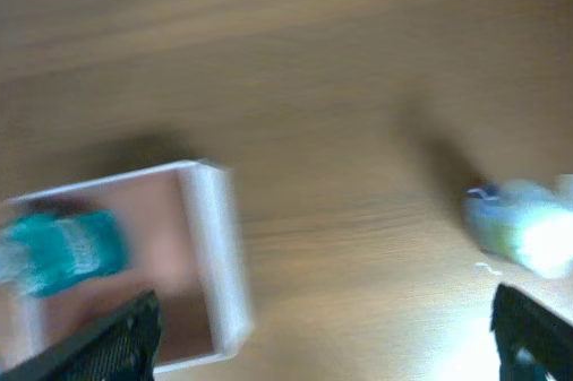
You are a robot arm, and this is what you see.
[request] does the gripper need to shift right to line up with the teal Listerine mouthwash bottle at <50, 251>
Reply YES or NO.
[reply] NO.
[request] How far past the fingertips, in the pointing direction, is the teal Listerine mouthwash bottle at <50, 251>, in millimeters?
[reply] 189
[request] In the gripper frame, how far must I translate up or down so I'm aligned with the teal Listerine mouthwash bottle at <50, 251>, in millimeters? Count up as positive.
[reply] -121
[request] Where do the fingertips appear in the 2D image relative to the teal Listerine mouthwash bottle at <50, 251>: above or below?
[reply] Below.
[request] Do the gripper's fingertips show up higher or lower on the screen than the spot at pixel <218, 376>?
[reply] Higher.
